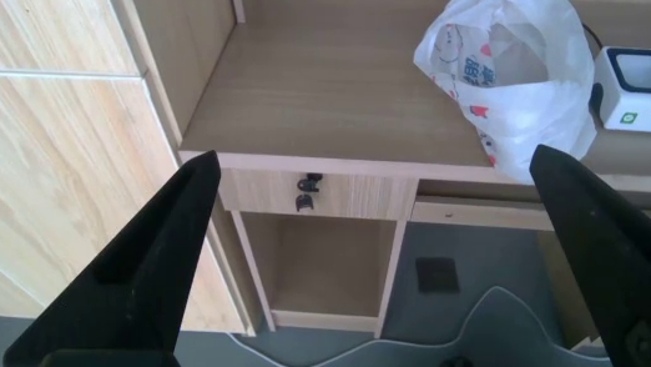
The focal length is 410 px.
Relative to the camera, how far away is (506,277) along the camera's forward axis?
1118 mm

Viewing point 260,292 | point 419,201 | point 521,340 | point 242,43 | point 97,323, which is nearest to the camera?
point 97,323

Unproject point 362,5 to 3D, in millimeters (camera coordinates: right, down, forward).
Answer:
(69, -332, 759)

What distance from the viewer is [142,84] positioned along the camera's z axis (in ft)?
1.467

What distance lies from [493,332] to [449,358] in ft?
0.450

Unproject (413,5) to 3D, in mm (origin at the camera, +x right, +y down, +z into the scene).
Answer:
(166, -334, 762)

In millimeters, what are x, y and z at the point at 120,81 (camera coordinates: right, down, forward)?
(-222, -110, 446)

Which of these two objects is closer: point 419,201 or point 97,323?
point 97,323

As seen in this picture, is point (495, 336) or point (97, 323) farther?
point (495, 336)

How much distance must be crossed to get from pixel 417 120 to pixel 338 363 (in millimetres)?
694

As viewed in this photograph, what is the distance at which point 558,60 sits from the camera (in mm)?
540

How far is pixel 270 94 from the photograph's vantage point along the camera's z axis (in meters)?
0.597

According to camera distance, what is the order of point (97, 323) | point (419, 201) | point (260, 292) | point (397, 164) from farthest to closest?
point (260, 292), point (419, 201), point (397, 164), point (97, 323)

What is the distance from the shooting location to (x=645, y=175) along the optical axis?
50.9 cm

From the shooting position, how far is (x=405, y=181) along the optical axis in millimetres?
560

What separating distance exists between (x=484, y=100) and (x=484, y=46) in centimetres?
24.4

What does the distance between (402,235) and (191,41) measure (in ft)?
1.431

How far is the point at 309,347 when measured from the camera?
1.026 m

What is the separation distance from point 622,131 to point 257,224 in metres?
0.607

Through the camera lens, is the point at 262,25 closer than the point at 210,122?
No

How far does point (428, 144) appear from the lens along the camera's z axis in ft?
1.764

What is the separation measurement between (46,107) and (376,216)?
1.478 feet

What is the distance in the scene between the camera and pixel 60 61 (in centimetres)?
43.2
